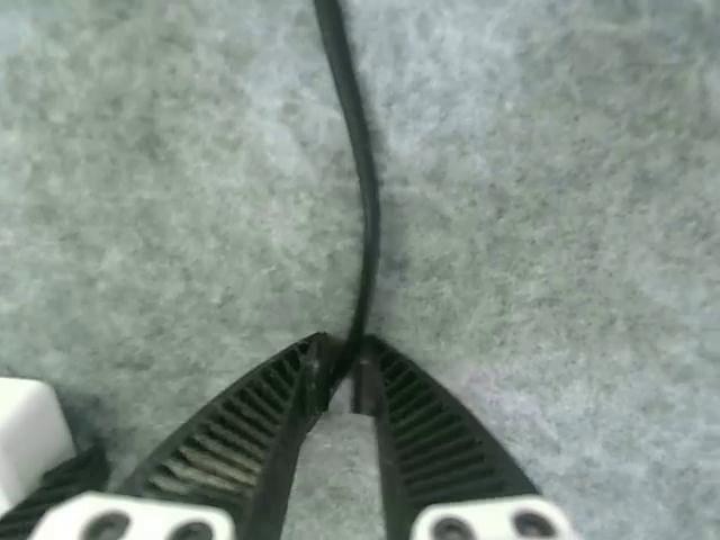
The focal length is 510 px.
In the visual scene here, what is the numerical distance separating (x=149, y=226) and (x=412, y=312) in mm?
74

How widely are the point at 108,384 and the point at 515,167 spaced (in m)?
0.128

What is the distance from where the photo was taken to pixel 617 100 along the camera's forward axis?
0.387 feet

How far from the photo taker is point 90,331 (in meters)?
0.145

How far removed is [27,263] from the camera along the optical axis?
0.143 metres

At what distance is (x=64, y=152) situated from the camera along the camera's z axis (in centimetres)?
13.4

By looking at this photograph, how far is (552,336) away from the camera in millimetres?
134

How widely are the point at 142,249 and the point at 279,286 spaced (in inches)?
1.52

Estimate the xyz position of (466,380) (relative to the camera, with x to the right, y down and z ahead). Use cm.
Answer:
(3.0, 3.1, 13.9)

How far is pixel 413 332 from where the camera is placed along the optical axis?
13.7 centimetres

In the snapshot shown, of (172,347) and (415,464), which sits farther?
(172,347)

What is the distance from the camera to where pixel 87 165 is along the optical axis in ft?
0.442

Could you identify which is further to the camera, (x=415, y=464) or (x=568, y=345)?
(x=568, y=345)

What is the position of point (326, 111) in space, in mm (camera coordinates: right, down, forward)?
(-7, -37, 124)

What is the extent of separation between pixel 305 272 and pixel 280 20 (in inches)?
2.42

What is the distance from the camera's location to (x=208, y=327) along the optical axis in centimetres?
14.2

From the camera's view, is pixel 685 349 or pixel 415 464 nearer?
pixel 415 464

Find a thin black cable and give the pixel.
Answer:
[362,191]
